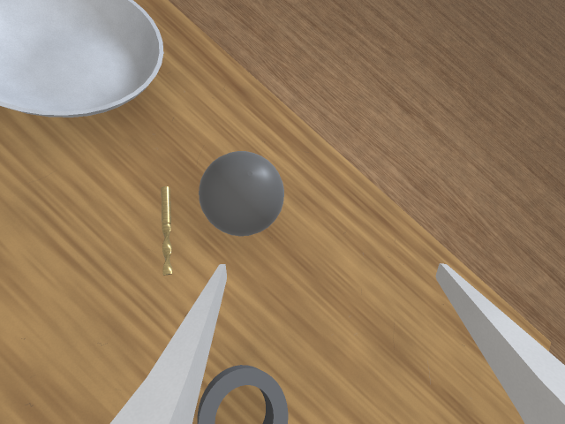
farthest of the bowl located at <75, 55> and the ball located at <241, 193>: The bowl.
the spot at pixel <399, 113> distance from lens: 157.2 centimeters.
the spot at pixel <399, 113> to the ball located at <241, 193> straight line: 163.1 centimeters.
sensor-to-spot at pixel <438, 313> distance: 23.9 centimeters.
closest to lens, the spot at pixel <3, 283> or the spot at pixel <434, 398>: The spot at pixel <3, 283>.
the spot at pixel <4, 16> z distance from camera: 21.2 centimeters.
